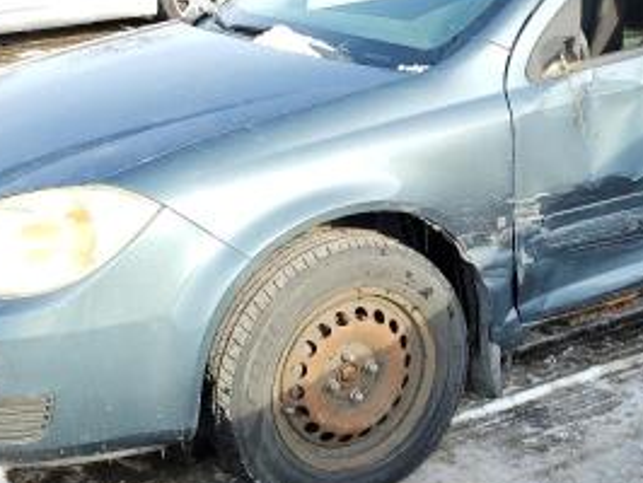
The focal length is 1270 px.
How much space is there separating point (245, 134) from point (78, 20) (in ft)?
25.0

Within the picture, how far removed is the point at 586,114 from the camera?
327 cm

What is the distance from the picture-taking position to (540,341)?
4.05m

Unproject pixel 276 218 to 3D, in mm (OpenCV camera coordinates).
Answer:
(-100, -54, 2923)

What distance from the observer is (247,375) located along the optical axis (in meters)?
2.94

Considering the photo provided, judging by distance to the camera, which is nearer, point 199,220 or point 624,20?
point 199,220

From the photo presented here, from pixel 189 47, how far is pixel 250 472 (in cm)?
140

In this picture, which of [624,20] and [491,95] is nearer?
[491,95]

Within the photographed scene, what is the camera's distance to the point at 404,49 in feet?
11.1

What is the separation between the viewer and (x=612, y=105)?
10.8 ft

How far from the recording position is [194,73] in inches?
137

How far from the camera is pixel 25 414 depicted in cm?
288

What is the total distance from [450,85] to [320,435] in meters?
0.92

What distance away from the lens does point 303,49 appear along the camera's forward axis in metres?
3.56

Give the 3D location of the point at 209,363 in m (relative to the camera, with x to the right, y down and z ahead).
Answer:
(-0.25, 0.28, 2.97)

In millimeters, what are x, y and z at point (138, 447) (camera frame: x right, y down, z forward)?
(-409, 467, 2973)

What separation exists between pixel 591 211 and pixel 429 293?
1.73 feet

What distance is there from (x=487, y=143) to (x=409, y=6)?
0.69m

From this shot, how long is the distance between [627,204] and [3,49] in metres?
7.94

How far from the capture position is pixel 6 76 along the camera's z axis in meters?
3.93
